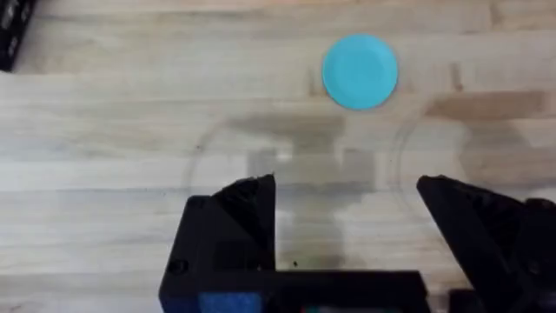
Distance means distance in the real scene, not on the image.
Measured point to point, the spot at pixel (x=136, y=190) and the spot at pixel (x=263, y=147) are 21 cm apart.
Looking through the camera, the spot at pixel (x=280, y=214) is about 50 cm away.
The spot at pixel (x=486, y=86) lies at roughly 49 cm from the camera.
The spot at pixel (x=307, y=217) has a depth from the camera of 51 cm.
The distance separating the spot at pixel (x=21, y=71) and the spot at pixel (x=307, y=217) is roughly 50 cm.
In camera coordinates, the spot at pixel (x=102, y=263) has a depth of 51 cm.
